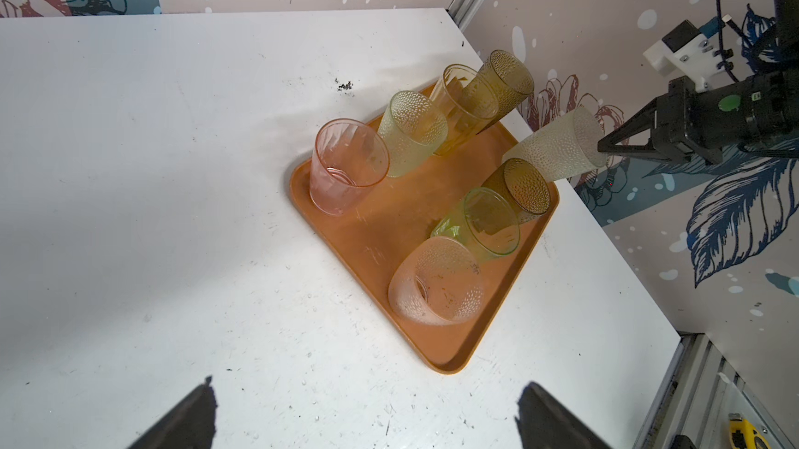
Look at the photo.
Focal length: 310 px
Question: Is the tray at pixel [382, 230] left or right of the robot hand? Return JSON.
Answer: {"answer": "right"}

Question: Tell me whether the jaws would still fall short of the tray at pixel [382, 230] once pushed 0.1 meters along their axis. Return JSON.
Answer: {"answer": true}

